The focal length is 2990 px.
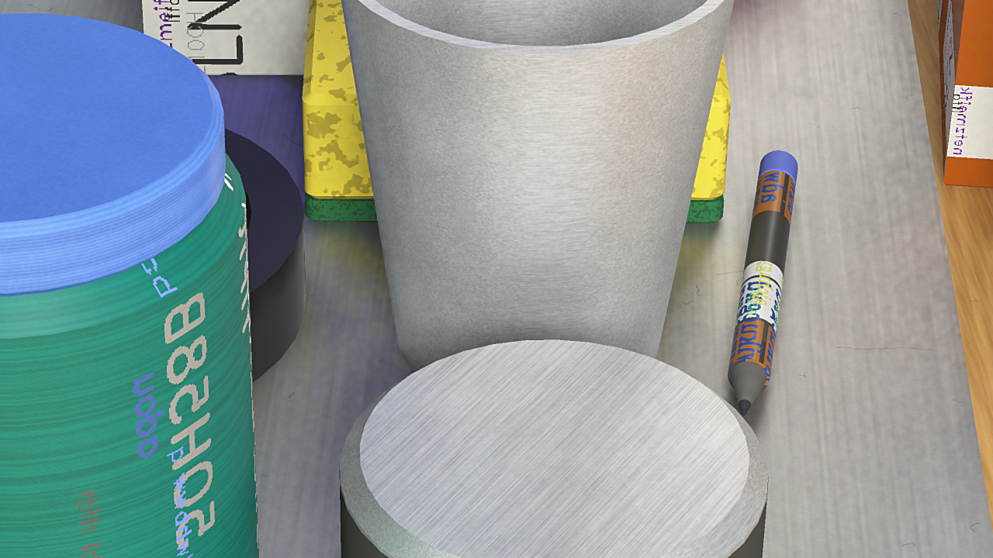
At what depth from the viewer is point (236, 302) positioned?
0.540 m

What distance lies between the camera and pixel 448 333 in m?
0.652

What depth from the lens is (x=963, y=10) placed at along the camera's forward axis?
28.23 inches

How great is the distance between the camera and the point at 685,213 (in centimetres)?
65.3

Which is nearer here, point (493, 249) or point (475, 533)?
point (475, 533)

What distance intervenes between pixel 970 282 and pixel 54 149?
269 mm

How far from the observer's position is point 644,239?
0.639 meters

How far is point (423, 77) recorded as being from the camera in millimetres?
608

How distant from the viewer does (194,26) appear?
77.4 centimetres

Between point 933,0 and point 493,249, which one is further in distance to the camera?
point 933,0

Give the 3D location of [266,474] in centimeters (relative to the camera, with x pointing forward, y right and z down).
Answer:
(64.0, -4.9, 4.2)

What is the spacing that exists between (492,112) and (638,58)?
32mm

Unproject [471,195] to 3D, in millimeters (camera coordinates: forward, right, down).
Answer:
(623, -5, -17)

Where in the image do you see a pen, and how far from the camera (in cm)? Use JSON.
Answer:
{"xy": [762, 278], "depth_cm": 68.9}

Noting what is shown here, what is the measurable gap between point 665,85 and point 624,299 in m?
0.057

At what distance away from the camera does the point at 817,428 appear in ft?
2.154

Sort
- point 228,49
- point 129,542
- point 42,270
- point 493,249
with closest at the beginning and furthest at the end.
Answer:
point 42,270, point 129,542, point 493,249, point 228,49

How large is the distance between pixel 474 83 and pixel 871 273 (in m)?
0.146
